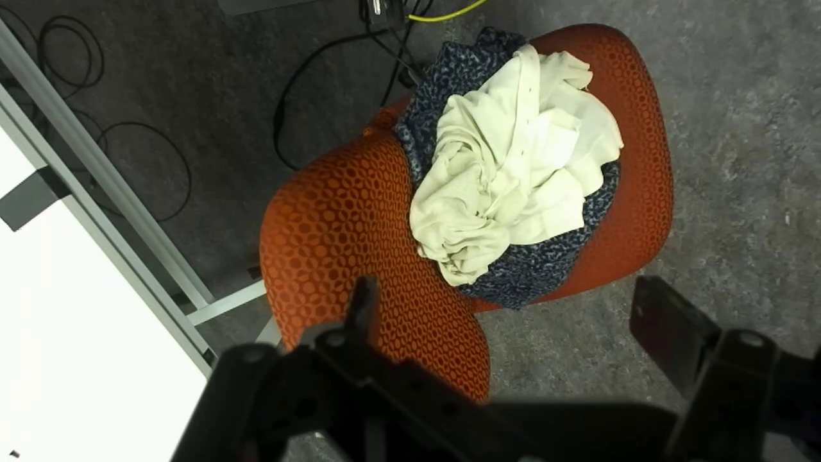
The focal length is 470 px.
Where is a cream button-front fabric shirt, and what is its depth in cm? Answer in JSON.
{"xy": [528, 136], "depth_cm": 69.3}
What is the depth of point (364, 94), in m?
1.369
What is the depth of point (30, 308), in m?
0.785
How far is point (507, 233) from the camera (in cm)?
72.4
